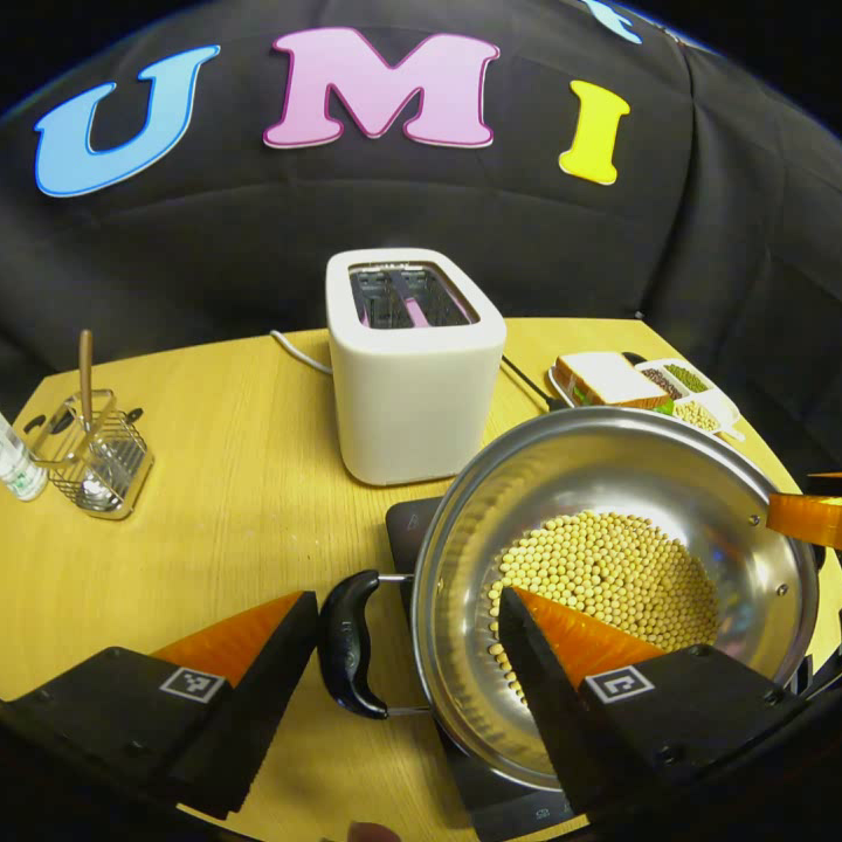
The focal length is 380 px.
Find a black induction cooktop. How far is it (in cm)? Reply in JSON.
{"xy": [407, 525], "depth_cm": 24.3}
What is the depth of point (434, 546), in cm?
14.8
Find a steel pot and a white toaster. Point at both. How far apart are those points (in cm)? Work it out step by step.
Steel pot: pixel (597, 478), depth: about 22.6 cm
White toaster: pixel (409, 363), depth: about 23.1 cm
Gap across the image: about 14.7 cm
Depth gap = 23.1 - 22.6 = 0.5 cm
Distance = sqrt(gap across the image^2 + depth gap^2) = sqrt(14.7^2 + 0.5^2) = 14.7 cm
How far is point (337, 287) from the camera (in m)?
0.28
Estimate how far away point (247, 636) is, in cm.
9.7
